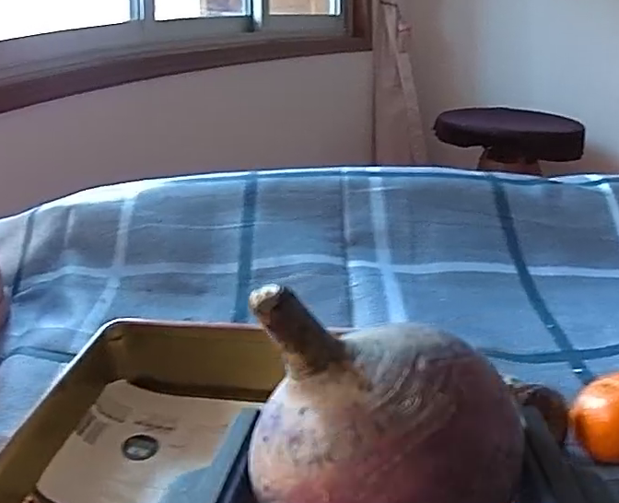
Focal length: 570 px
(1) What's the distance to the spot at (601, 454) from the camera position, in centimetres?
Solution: 21.4 cm.
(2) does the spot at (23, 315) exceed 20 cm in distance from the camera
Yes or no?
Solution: Yes.
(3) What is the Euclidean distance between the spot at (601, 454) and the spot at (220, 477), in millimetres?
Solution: 197 mm.
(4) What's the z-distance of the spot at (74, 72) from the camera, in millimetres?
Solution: 1187 mm.
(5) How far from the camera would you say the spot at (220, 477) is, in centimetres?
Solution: 9.1 cm.
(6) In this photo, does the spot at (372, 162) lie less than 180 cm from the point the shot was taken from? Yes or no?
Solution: No.
